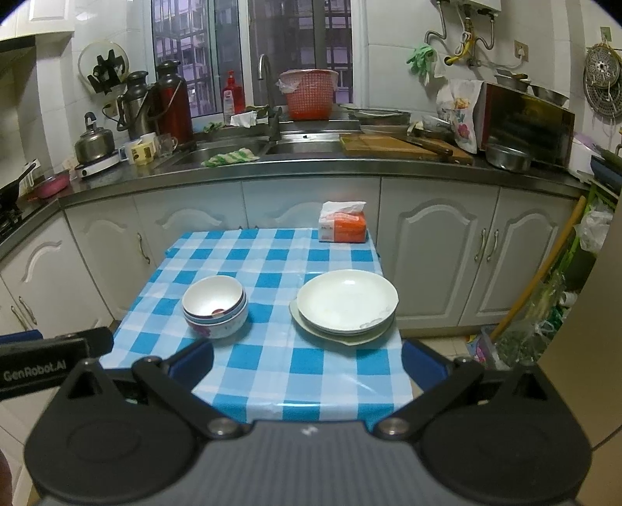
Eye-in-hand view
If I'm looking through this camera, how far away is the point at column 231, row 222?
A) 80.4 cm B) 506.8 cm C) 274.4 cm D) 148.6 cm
A
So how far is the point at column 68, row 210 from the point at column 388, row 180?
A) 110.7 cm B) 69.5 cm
A
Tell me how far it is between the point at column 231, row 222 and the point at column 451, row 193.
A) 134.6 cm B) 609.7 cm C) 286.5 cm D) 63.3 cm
D
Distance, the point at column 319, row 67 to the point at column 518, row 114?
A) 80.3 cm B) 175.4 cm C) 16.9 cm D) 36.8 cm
A
